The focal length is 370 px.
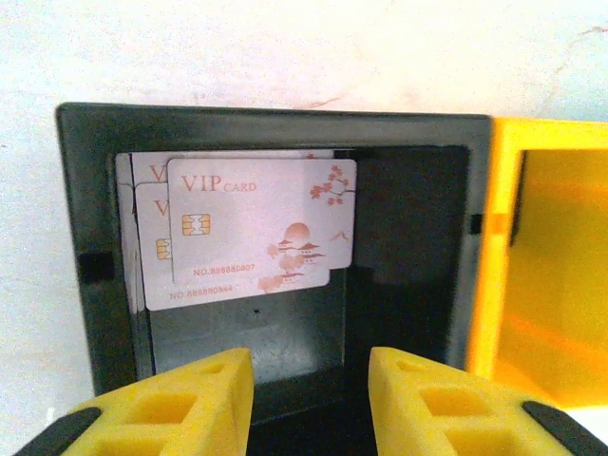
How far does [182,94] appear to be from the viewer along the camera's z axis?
15.0cm

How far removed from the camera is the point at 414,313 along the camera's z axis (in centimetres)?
14.7

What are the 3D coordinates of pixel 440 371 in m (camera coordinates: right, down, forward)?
(0.028, 0.030, 0.076)

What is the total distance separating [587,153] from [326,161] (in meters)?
0.139

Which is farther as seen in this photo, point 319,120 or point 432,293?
point 432,293

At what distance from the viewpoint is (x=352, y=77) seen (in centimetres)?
17.6

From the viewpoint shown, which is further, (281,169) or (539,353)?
(539,353)

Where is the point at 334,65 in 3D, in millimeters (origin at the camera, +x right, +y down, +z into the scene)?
(14, -75, 171)

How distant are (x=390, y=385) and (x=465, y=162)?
7.6 cm

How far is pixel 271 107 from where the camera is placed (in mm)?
165

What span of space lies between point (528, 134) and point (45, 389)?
0.210 m

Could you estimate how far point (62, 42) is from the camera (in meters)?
0.132

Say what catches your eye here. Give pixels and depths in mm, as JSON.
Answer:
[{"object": "black bin", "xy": [84, 218], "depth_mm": 80}]

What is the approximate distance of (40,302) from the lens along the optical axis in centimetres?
14.7

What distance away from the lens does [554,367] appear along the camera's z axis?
8.71 inches

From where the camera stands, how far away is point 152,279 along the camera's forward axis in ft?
0.500

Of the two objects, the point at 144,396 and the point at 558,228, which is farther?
the point at 558,228
